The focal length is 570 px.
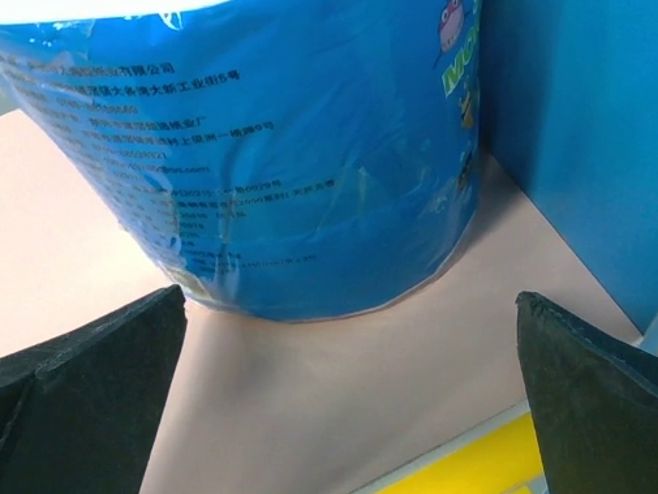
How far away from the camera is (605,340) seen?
0.104m

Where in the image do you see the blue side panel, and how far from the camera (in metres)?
(600,91), 0.115 metres

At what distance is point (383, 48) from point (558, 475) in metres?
0.090

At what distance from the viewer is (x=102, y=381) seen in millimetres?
110

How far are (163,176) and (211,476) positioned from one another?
0.081 metres

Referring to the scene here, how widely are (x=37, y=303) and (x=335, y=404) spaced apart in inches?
4.11

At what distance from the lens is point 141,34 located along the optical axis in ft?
0.269

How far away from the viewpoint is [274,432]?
0.149 meters

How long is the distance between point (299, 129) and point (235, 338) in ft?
0.275

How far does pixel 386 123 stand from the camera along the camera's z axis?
10.8cm

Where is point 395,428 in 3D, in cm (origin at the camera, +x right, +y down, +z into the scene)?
(1.7, 4.6, 14.3)

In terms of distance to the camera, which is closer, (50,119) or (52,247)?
(50,119)

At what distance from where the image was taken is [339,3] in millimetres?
85

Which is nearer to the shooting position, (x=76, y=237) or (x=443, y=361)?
(x=443, y=361)

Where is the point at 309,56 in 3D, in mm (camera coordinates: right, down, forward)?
(-3, -30, 89)

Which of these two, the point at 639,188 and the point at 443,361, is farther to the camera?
the point at 443,361

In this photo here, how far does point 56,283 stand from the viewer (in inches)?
7.47

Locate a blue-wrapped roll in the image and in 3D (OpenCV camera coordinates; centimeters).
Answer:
(236,117), at (-1.5, -2.1, 9.5)

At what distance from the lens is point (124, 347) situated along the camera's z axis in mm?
119
